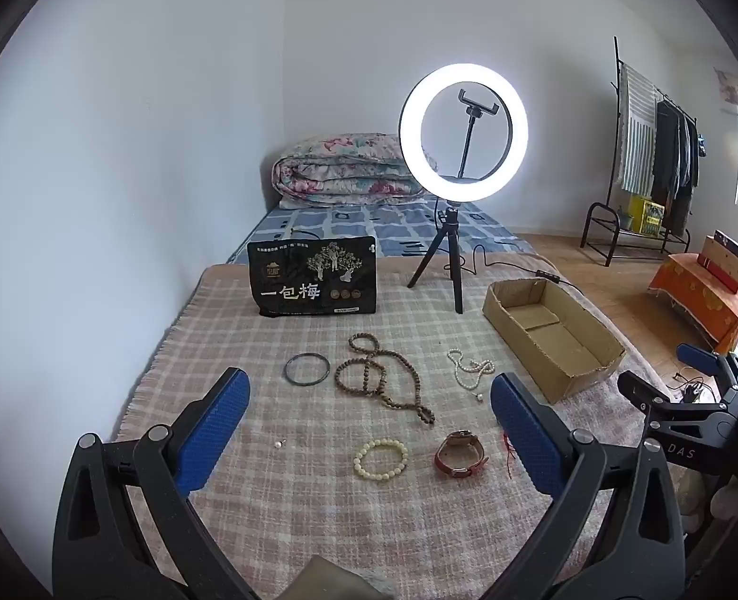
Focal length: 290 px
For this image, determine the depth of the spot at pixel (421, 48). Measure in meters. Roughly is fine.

1.21

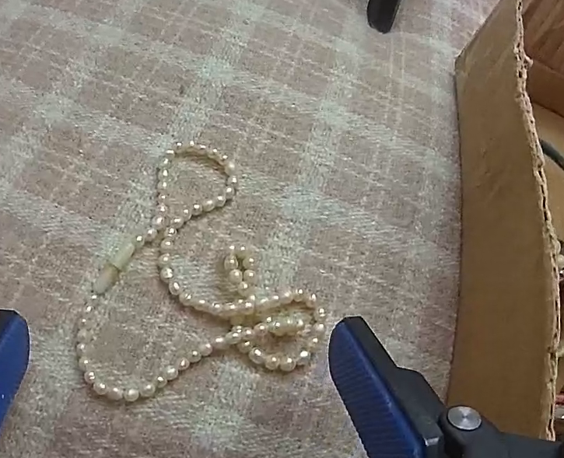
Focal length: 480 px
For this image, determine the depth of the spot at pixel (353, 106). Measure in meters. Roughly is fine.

0.19

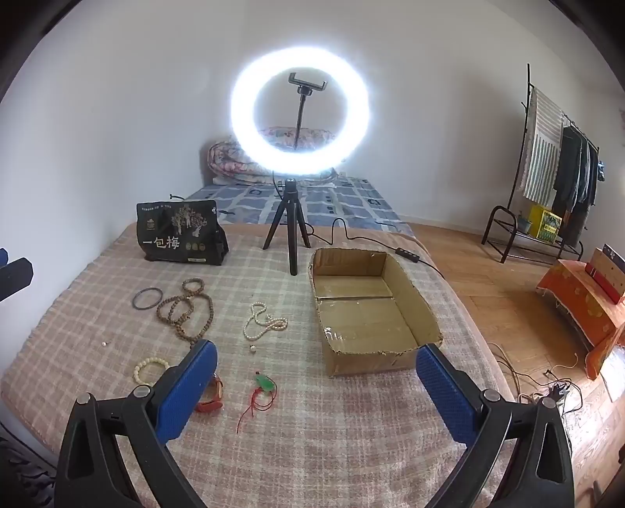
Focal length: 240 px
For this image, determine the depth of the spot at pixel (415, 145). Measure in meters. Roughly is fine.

1.52

